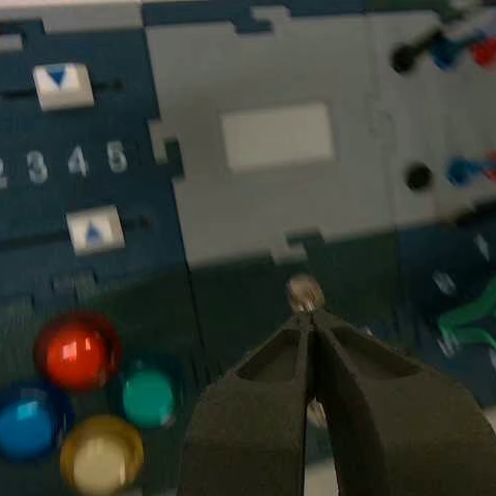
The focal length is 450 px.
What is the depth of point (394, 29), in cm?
20.8
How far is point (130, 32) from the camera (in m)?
0.178
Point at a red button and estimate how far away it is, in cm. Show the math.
Position in the image: (78, 350)
Opposite edges: (73, 314), (81, 389)
Apparent size = sqrt((81 - 73)^2 + (389 - 314)^2) = 75 px
Real size ≈ 3.0 cm
Depth = focal length * real size / apparent size = 450 * 3.0 / 75 = 18.0 cm
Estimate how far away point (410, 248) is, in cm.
22.0
